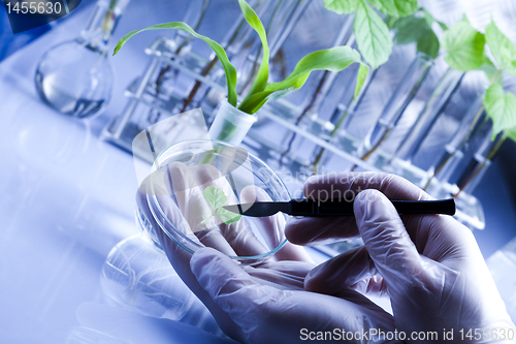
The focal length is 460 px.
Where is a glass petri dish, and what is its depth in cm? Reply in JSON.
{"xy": [195, 208], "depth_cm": 32.7}
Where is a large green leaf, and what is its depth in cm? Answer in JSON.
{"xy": [303, 72], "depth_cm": 33.8}
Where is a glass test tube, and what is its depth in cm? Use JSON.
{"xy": [428, 115], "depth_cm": 48.2}
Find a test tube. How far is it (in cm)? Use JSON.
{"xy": [396, 104], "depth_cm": 47.0}
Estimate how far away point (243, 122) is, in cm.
34.4
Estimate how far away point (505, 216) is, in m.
0.545
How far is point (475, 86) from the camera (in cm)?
52.9
